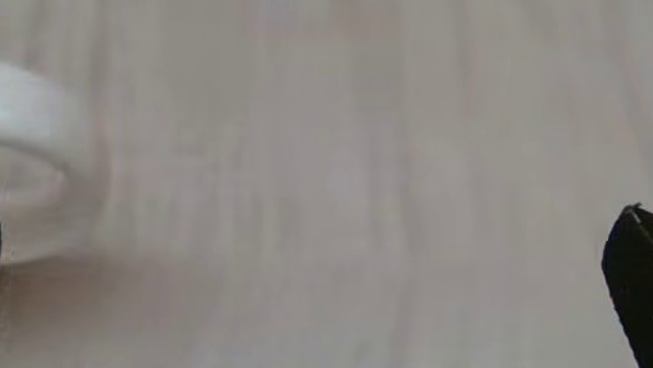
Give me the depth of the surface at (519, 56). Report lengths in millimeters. Close to 247 millimeters.
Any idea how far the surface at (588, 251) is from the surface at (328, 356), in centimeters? I get 7.5 centimeters.
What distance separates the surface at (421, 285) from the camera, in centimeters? It's 20.9 centimeters away.
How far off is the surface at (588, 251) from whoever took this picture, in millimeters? Estimated at 216 millimeters.
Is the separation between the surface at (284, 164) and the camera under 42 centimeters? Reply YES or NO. YES.
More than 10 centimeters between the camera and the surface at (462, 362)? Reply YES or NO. YES.
